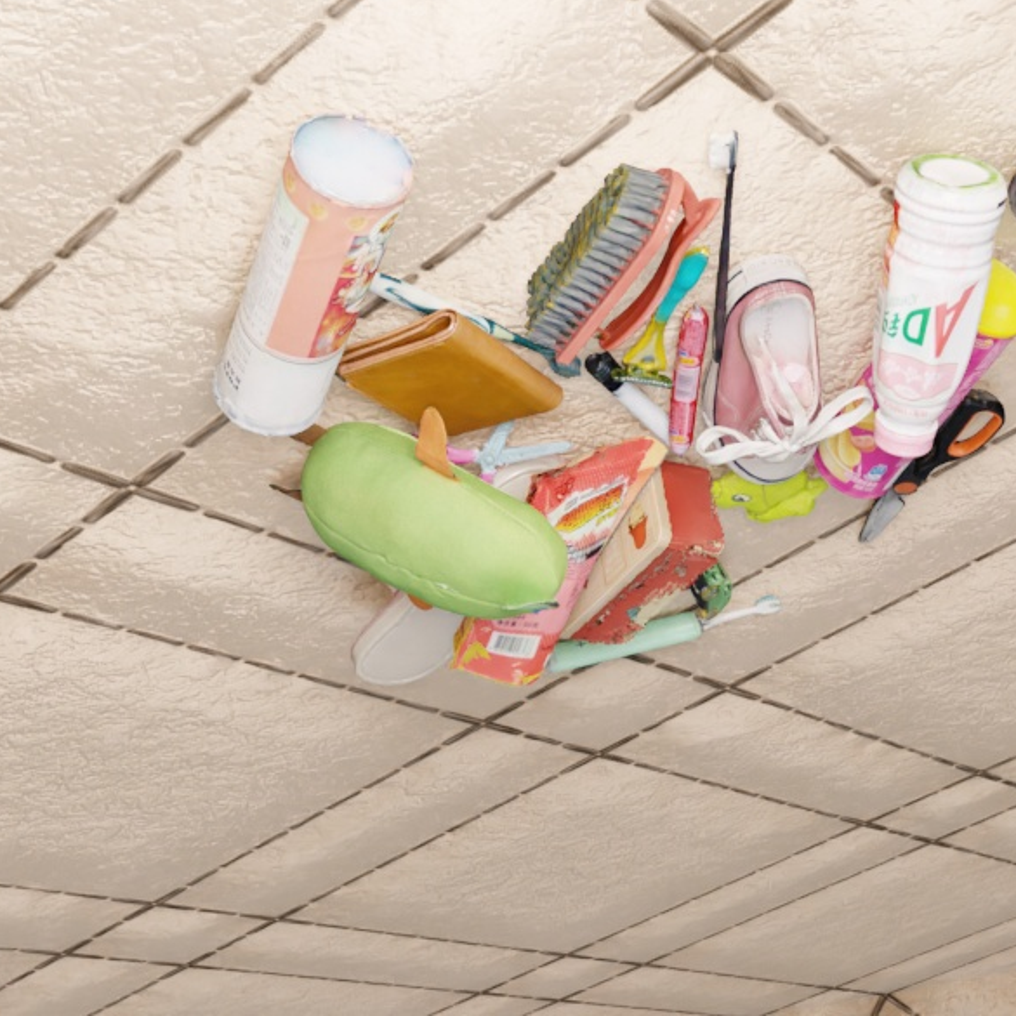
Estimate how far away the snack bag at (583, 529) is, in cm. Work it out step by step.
Edge pixels: (626, 440), (492, 680)
Real span across the line of sight ≈ 20.3 cm
Span in pixels = √((626 - 492)² + (680 - 440)²) = 275 px
Focal length ≈ 1590 px
Distance from the camera = focal length · real span / span in pixels = 1590 · 20.3 / 275 = 117.4 cm
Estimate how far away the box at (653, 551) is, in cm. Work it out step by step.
Edge pixels: (705, 467), (593, 642)
Real span across the line of sight ≈ 16.4 cm
Span in pixels = √((705 - 593)² + (642 - 467)²) = 208 px
Distance from the camera = focal length · real span / span in pixels = 1590 · 16.4 / 208 = 125.4 cm
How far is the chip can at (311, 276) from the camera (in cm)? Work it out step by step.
Edge pixels: (367, 120), (260, 435)
Real span across the line of sight ≈ 19.3 cm
Span in pixels = √((367 - 260)² + (435 - 120)²) = 333 px
Distance from the camera = focal length · real span / span in pixels = 1590 · 19.3 / 333 = 92.2 cm
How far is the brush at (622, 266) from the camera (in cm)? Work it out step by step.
Edge pixels: (680, 174), (545, 354)
Real span across the line of sight ≈ 13.8 cm
Span in pixels = √((680 - 545)² + (354 - 174)²) = 225 px
Distance from the camera = focal length · real span / span in pixels = 1590 · 13.8 / 225 = 97.5 cm
